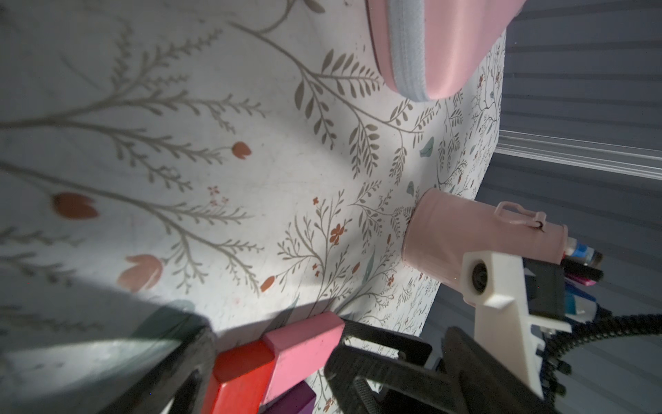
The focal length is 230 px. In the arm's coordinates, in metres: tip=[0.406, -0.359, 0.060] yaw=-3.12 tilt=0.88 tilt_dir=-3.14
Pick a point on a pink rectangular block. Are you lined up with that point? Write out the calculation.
Pink rectangular block: at (302, 344)
Spot straight below the gripper: (274, 292)
Error right in the picture ~ 0.003 m
Error up in the picture ~ -0.029 m
Picture right, in the arm's axes = (cos(yaw), sin(yaw)) = (cos(-3.12), sin(-3.12)) = (-1.000, -0.022)
Picture up, in the arm's axes = (-sin(yaw), cos(yaw)) = (0.022, -1.000)
Move = error right * picture right + error up * picture up = 0.003 * (-1.000, -0.022) + (-0.029) * (0.022, -1.000) = (-0.004, 0.029) m
New position = tip + move = (0.406, -0.359) + (-0.004, 0.029) = (0.402, -0.330) m
Length of the move = sqrt((-0.004)**2 + 0.029**2) = 0.029 m
Lined up (within 0.02 m)? 0.029 >= 0.02, so no
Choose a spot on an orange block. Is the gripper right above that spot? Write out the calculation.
Orange block: at (242, 371)
Spot straight below the gripper: (274, 292)
Error right in the picture ~ -0.026 m
Error up in the picture ~ -0.014 m
Picture right, in the arm's axes = (cos(yaw), sin(yaw)) = (cos(-3.12), sin(-3.12)) = (-1.000, -0.022)
Picture up, in the arm's axes = (-sin(yaw), cos(yaw)) = (0.022, -1.000)
Move = error right * picture right + error up * picture up = -0.026 * (-1.000, -0.022) + (-0.014) * (0.022, -1.000) = (0.026, 0.015) m
New position = tip + move = (0.406, -0.359) + (0.026, 0.015) = (0.432, -0.344) m
Length of the move = sqrt(0.026**2 + 0.015**2) = 0.030 m
Lined up (within 0.02 m)? 0.030 >= 0.02, so no
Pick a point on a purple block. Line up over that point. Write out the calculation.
Purple block: at (297, 401)
Spot straight below the gripper: (274, 292)
Error right in the picture ~ 0.000 m
Error up in the picture ~ -0.088 m
Picture right, in the arm's axes = (cos(yaw), sin(yaw)) = (cos(-3.12), sin(-3.12)) = (-1.000, -0.022)
Picture up, in the arm's axes = (-sin(yaw), cos(yaw)) = (0.022, -1.000)
Move = error right * picture right + error up * picture up = 0.000 * (-1.000, -0.022) + (-0.088) * (0.022, -1.000) = (-0.002, 0.088) m
New position = tip + move = (0.406, -0.359) + (-0.002, 0.088) = (0.404, -0.271) m
Length of the move = sqrt((-0.002)**2 + 0.088**2) = 0.088 m
Lined up before the move (within 0.02 m)? 0.088 >= 0.02, so no
